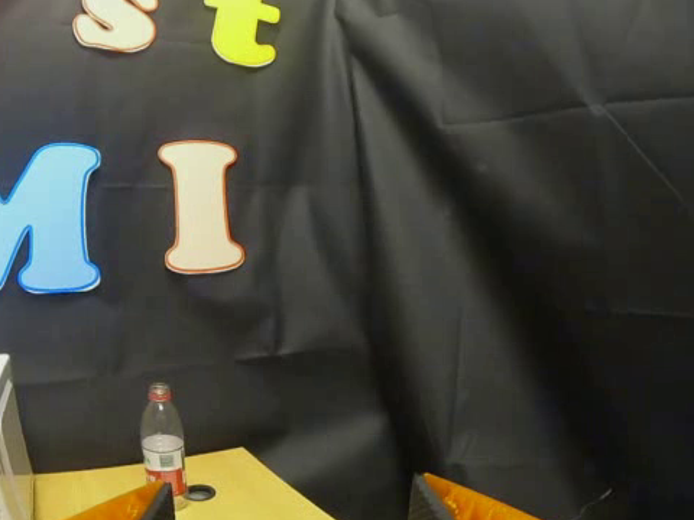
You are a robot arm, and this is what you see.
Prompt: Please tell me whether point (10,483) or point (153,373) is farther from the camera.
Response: Point (153,373).

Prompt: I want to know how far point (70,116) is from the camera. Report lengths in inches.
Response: 28.4 in.

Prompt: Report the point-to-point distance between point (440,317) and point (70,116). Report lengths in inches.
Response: 32.5 in.

